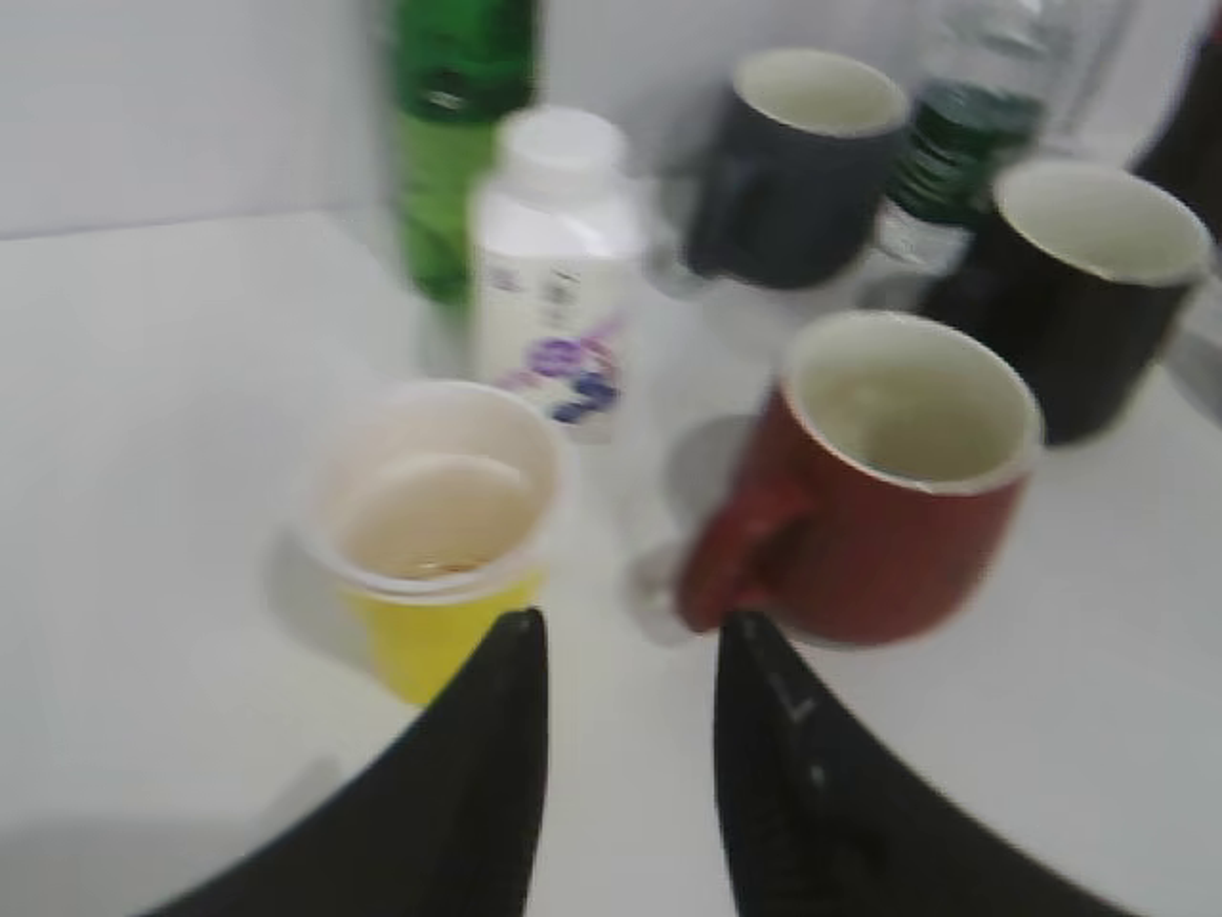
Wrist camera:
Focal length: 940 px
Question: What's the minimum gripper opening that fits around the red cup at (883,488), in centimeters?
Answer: about 8 cm

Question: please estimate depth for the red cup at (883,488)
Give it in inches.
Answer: about 10 in

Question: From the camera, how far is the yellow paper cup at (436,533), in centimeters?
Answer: about 28 cm

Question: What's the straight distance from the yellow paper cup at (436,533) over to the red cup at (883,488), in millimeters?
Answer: about 131 mm

